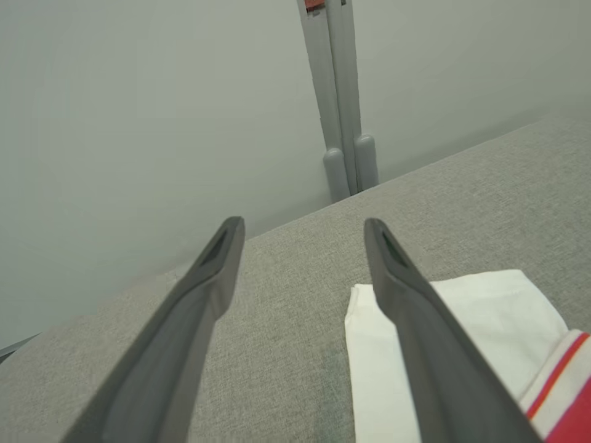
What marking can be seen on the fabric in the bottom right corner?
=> It has a red stripe on a white background, next to a larger red area.
Going by depth from the camera, is the spot at pixel [53, 136] the nearer one relative to the spot at pixel [337, 318]? Reply YES or NO.
=> NO
The spot at pixel [249, 269] and the spot at pixel [321, 56]: how much farther off is the second one?
=> 18.7 cm
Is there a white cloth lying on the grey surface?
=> Yes, a white cloth is lying on the grey surface.
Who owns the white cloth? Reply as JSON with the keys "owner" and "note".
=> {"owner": null, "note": "The photo can't show who owns the cloth."}
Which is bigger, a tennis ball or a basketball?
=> A basketball
Assess if the spot at pixel [414, 204] is at a larger distance from the camera than the grey post near [337, 123]. Reply YES or NO.
=> NO
